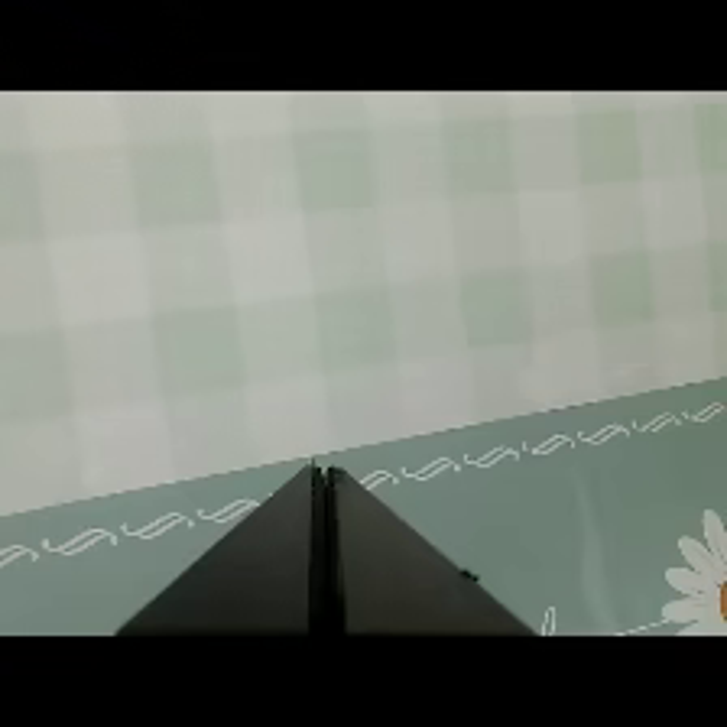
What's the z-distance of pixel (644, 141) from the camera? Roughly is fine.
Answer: 43 cm
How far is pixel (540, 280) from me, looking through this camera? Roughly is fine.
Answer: 42 cm
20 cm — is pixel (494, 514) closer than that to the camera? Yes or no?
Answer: no
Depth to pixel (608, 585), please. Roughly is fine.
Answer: 44 cm
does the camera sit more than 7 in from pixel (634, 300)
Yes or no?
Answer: yes
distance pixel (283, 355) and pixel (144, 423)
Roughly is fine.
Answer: 7 cm
